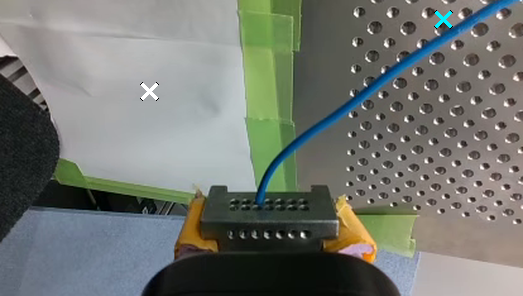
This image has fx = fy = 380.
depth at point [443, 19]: 233 mm
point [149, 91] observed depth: 354 mm
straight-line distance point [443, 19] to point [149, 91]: 247 mm
